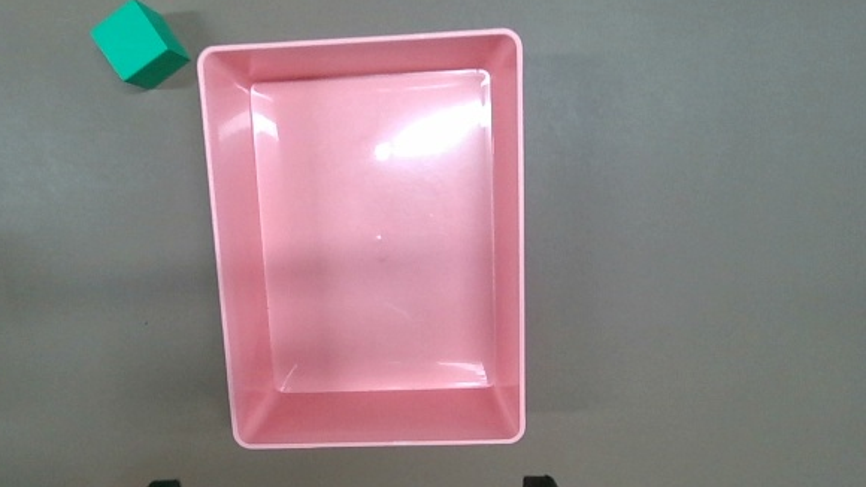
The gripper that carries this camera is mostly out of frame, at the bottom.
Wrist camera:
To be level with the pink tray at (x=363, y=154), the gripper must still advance 38.6 cm.
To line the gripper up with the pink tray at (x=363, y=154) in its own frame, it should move 1.1 cm to the left and 12.7 cm up.
